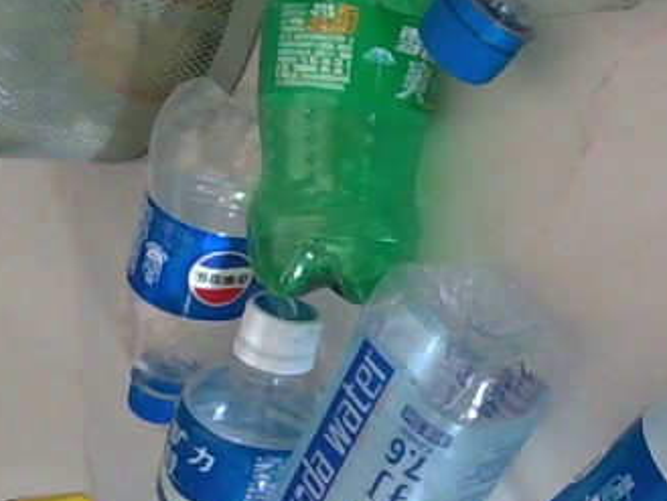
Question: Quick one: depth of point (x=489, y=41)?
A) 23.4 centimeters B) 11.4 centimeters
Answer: A

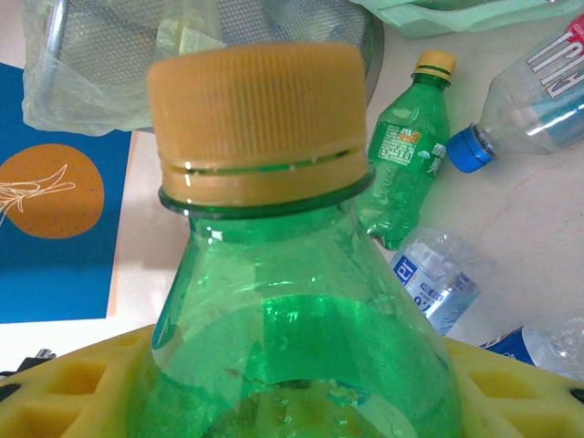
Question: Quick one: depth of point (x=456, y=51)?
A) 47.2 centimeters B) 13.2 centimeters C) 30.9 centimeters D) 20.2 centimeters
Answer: C

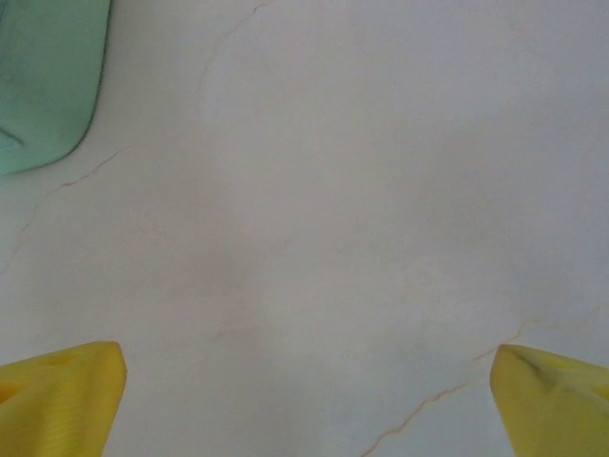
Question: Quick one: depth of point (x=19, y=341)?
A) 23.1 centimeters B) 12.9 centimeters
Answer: A

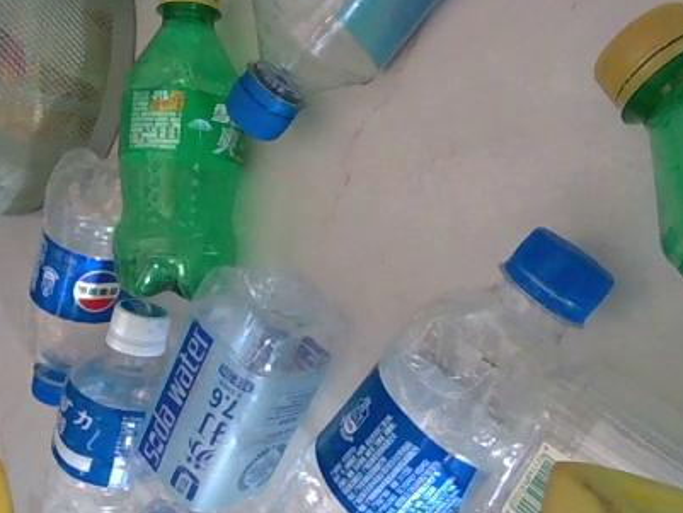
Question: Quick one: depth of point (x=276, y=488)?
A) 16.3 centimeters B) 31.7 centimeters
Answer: B

